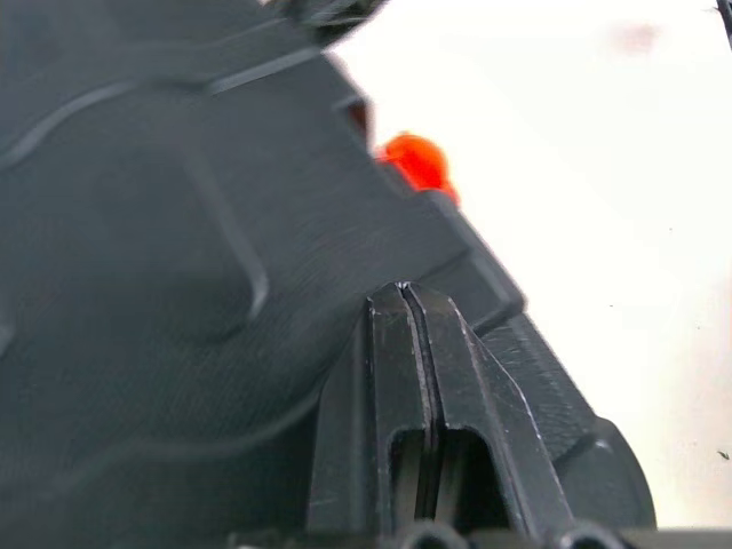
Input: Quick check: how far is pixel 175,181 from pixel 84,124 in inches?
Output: approx. 1.2 in
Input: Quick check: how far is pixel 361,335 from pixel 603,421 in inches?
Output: approx. 2.5 in
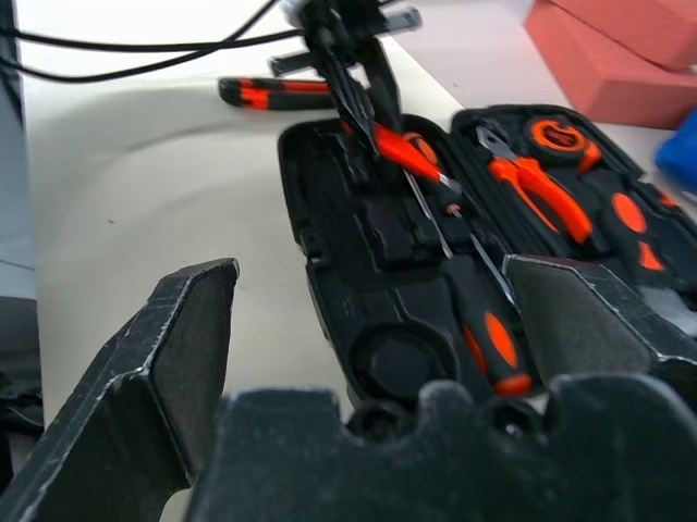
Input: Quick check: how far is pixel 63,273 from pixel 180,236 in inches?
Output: approx. 2.7 in
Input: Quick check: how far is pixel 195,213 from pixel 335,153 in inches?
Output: approx. 4.3 in
